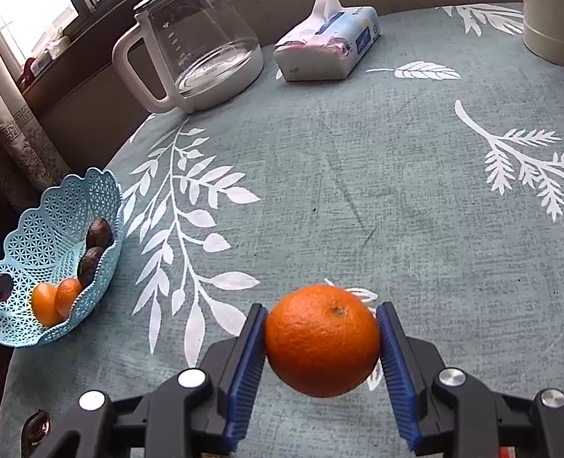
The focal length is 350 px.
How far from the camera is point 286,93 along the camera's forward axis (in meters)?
0.385

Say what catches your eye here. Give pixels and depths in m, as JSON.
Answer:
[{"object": "grey-green leaf-print tablecloth", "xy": [382, 190], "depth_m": 0.238}]

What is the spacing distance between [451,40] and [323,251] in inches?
12.62

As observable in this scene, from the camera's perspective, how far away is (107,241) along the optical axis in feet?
1.046

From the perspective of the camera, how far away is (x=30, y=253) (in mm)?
346

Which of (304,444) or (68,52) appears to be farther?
(68,52)

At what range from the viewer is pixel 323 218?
0.246 meters

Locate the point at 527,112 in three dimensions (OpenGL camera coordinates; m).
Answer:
(0.199, 0.097, -0.220)

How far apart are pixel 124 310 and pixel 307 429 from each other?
194mm

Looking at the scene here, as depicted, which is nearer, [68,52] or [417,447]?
[417,447]

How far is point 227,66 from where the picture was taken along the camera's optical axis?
438 millimetres

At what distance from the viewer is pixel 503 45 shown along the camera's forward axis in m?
0.296

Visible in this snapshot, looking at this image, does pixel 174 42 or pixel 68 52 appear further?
pixel 68 52

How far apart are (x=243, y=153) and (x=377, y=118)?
0.441 feet

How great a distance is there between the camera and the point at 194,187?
1.118 feet

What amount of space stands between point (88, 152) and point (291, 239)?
0.982m

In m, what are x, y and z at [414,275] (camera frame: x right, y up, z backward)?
(0.076, -0.027, -0.188)

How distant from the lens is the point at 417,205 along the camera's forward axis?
21.7 cm
